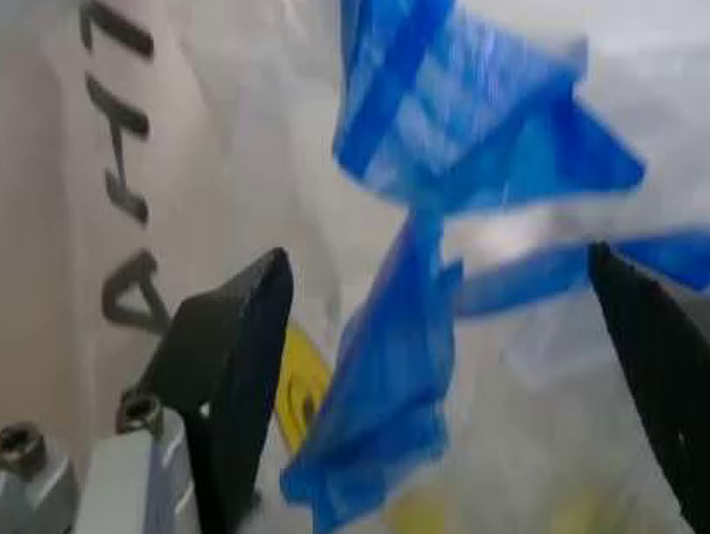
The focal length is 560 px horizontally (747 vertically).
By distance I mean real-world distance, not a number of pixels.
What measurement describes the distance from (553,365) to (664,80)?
0.112 metres

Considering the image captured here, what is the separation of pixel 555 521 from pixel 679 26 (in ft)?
0.604

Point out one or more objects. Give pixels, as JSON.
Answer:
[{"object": "blue strip", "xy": [389, 362]}]

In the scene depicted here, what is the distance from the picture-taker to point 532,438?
0.274 metres

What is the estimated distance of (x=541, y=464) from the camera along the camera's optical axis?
0.883ft

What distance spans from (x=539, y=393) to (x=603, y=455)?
0.124 feet

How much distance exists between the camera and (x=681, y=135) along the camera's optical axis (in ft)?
0.755

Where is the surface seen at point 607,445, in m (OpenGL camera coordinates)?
(0.113, -0.059, -0.243)

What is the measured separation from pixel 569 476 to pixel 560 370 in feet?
0.122

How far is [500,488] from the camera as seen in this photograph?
0.948 feet

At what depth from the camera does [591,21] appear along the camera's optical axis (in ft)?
0.937

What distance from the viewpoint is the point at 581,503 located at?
251 mm

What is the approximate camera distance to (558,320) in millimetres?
262

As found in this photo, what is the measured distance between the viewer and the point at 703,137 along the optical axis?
0.221 meters

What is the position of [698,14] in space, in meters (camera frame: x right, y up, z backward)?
(0.157, 0.086, -0.246)
